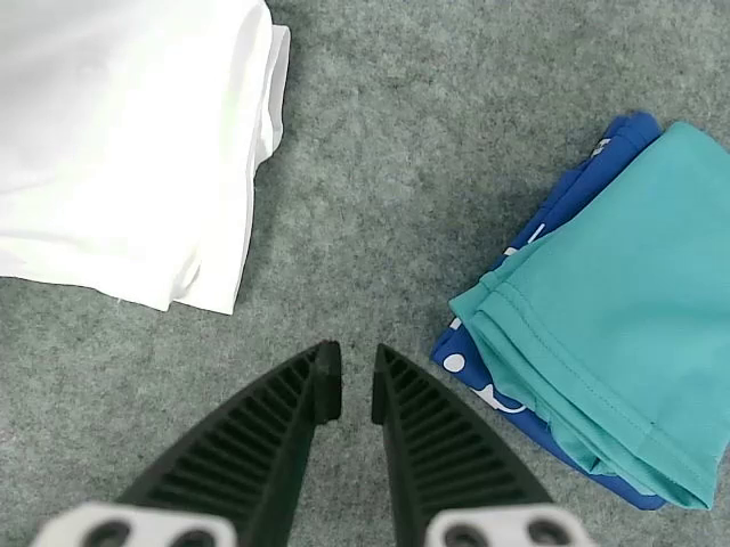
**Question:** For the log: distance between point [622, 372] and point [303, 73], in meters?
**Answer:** 0.211 meters

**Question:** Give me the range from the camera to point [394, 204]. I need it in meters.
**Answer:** 0.267 meters

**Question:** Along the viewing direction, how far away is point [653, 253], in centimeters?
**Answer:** 25.4 centimeters

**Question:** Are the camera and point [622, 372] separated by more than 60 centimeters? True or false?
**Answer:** False

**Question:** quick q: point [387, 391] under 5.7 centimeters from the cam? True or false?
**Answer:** False

